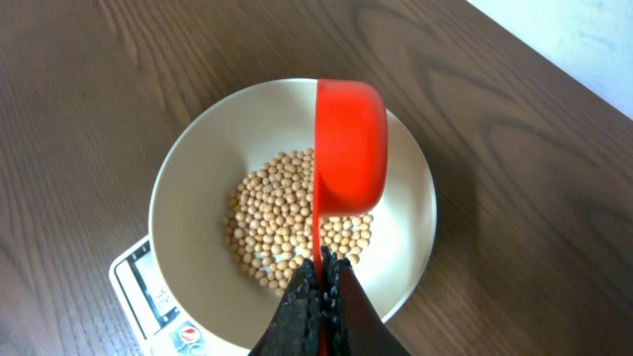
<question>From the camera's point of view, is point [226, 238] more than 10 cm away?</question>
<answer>Yes.</answer>
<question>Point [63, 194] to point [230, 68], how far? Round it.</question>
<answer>The distance of point [63, 194] from point [230, 68] is about 21 cm.</answer>
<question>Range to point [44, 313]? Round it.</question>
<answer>The distance between the camera and point [44, 313] comes out to 27 cm.</answer>
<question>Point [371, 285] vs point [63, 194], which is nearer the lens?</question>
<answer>Between point [63, 194] and point [371, 285], the nearer to the camera turns out to be point [371, 285].</answer>
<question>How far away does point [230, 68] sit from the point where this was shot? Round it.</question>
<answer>From the viewpoint of this photo, point [230, 68] is 35 cm away.</answer>
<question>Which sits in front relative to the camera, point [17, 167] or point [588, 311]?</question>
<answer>Of point [17, 167] and point [588, 311], the camera is closer to point [588, 311].</answer>
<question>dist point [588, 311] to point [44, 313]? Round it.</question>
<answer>The distance of point [588, 311] from point [44, 313] is about 44 cm.</answer>
